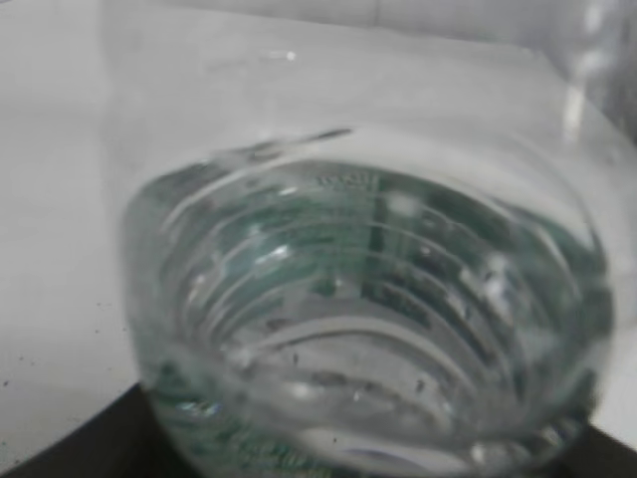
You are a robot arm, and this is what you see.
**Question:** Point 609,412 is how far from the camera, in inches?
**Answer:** 6.3 in

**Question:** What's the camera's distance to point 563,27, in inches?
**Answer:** 22.6 in

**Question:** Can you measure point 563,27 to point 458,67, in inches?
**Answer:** 7.0 in

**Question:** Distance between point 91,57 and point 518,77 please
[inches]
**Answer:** 15.3 in

